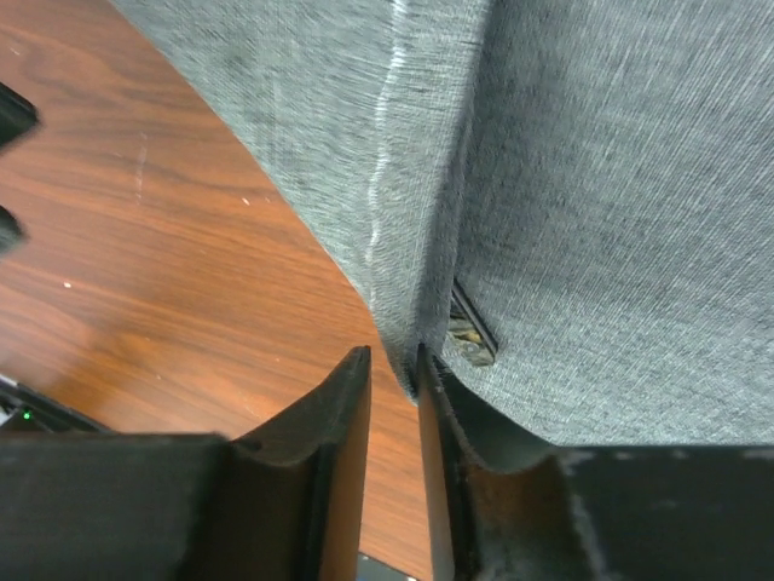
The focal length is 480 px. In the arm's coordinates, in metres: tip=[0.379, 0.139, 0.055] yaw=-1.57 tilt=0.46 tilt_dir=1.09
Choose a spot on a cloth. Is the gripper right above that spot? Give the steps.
Cloth: pixel (562, 156)
Where the gripper would land: (392, 355)
Offset right in the image ≈ 0.034 m
Offset up in the image ≈ 0.056 m
Image right, in the arm's axes = (cos(yaw), sin(yaw)) = (cos(-1.57), sin(-1.57)) = (0.001, -1.000)
Image up, in the arm's axes = (-sin(yaw), cos(yaw)) = (1.000, 0.001)
Move = offset right × image right + offset up × image up = 0.034 × (0.001, -1.000) + 0.056 × (1.000, 0.001) = (0.056, -0.034) m
Target = tip + move = (0.379, 0.139) + (0.056, -0.034) = (0.435, 0.105) m
Length of the move = √(0.056² + (-0.034)²) = 0.066 m
Lined up (within 0.02 m)? 0.066 ≥ 0.02, so no
